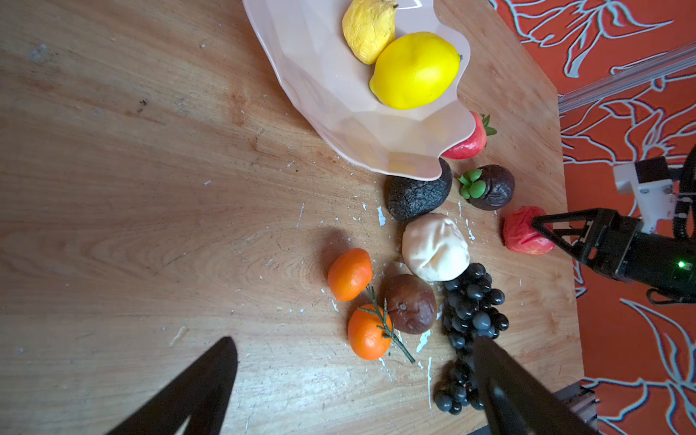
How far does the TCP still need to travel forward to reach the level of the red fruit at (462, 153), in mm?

260 millimeters.

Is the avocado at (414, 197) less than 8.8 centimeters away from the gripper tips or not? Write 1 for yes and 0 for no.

0

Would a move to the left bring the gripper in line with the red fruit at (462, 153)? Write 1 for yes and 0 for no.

0

